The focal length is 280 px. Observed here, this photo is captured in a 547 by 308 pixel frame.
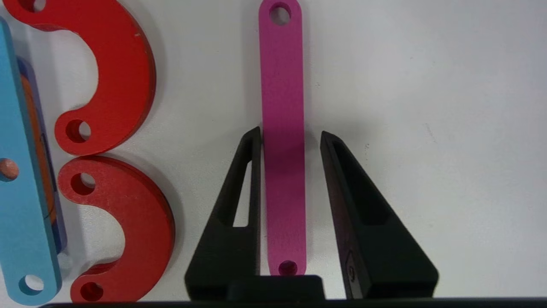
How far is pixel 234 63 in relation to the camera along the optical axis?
0.395 ft

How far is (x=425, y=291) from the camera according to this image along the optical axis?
63 mm

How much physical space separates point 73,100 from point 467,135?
18.3 centimetres

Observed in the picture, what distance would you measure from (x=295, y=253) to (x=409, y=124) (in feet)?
0.268

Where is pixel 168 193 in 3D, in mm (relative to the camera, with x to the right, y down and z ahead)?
(-47, 19, 127)

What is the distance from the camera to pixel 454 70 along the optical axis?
12.8 cm

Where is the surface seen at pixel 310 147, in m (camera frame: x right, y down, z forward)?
(0.018, -0.002, 0.129)

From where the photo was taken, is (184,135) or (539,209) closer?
(184,135)

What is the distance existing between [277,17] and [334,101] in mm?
44

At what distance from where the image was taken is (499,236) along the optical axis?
145 millimetres

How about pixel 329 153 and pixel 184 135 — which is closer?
pixel 329 153

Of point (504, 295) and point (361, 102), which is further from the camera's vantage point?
point (504, 295)

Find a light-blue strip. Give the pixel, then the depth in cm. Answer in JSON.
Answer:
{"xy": [21, 214], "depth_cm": 11.2}

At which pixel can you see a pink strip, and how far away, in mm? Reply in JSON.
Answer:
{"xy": [283, 141], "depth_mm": 120}

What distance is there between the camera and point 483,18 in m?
0.125

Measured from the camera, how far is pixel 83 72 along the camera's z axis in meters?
0.115

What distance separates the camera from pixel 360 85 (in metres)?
0.126

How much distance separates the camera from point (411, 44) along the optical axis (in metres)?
0.125

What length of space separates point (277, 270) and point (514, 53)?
15.2cm
